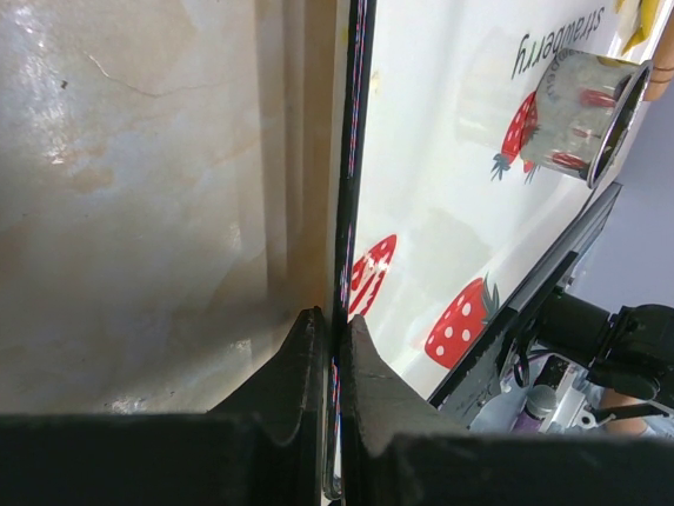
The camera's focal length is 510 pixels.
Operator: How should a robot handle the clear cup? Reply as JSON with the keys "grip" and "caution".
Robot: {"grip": "hold gently around the sides", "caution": "avoid squeezing hard or knocking it over"}
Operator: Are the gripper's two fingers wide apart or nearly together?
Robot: Nearly together
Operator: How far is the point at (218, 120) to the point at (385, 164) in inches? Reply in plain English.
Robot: Close to 2.6 inches.
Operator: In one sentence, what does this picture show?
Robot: A black two-fingered gripper is at the dark edge of a white surface printed with red strawberries, with a clear cup on it and a shiny beige surface to the left.
